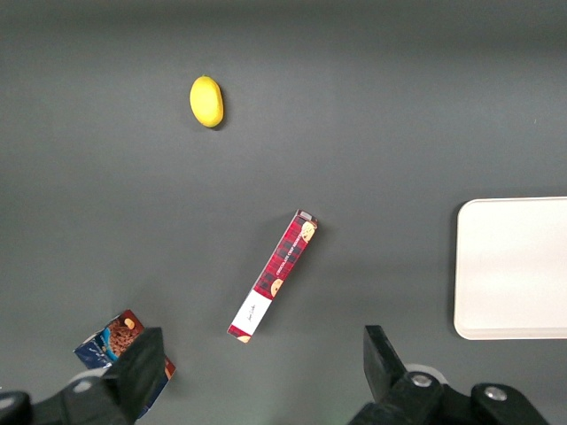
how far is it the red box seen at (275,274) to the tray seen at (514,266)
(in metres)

approximately 0.44 metres

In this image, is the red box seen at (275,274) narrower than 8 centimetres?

yep

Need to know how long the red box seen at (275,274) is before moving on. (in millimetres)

approximately 244 millimetres

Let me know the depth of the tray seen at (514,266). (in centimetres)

approximately 62 centimetres

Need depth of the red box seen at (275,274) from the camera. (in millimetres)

approximately 563 millimetres

